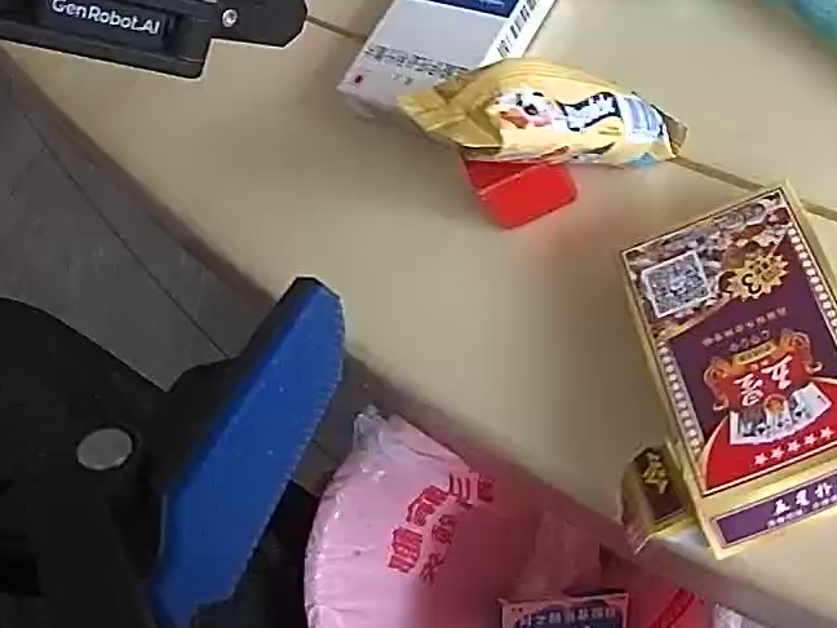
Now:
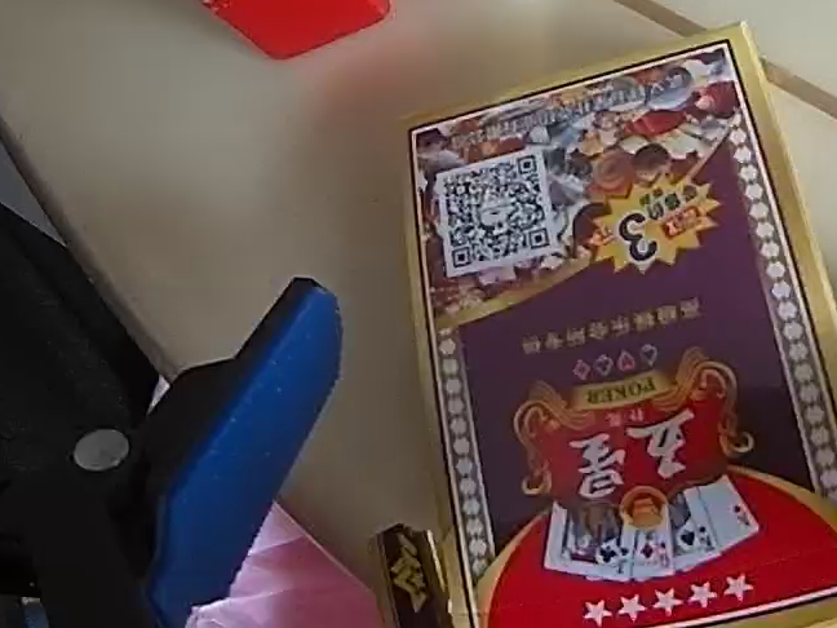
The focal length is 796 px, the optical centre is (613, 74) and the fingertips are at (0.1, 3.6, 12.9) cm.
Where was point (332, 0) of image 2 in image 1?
[548, 191]
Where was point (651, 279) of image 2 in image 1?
[761, 301]
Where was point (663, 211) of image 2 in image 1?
[761, 270]
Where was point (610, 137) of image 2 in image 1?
[729, 241]
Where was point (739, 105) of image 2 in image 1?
[790, 217]
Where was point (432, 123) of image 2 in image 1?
[633, 246]
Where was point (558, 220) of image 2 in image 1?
[710, 282]
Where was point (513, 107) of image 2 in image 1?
[677, 233]
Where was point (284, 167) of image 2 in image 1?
[528, 286]
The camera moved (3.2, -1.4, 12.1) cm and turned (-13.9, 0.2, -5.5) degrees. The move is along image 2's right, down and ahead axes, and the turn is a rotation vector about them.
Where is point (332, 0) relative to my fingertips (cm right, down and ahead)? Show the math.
In image 1: (548, 191)
Lens distortion: small
Corrected for the turn = (548, 191) rotated by (13.9, -0.2, 5.5) degrees = (544, -10)
Parallax in x = 544 - 332 = 212 px
Pixels from centre = 544 - 613 = -69 px
Depth = (focal length × move right - pixels from centre × move ahead) / parallax = (796 × 3.2 - (-69) × 12.1) / 212 = (2547.2 - (-834.9)) / 212 = 3382.1 / 212 = 16.0 cm
Right of the camera ≈ -5.9 cm
Down from the camera ≈ -1.5 cm
From the fingertips = (right, down, depth) - fingertips = (-5.9, -1.5, 16.0) - (0.1, 3.6, 12.9) = (-6.0, -5.1, 3.1) cm
Between the fingers? no
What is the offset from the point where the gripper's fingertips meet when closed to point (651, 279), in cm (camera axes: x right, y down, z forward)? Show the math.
In image 1: (761, 301)
Lens distortion: too large to triangulate
Estimated depth ≈ 10.6 cm
Right of the camera = (x - centre x) × depth / focal length = (651 - 613) × 10.6 / 796 = 0.5 cm
Down from the camera = (y - centre y) × depth / focal length = (279 - 74) × 10.6 / 796 = 2.7 cm
From the fingertips = (right, down, depth) - fingertips = (0.5, 2.7, 10.6) - (0.1, 3.6, 12.9) = (0.4, -0.9, -2.3) cm
Between the fingers? maybe
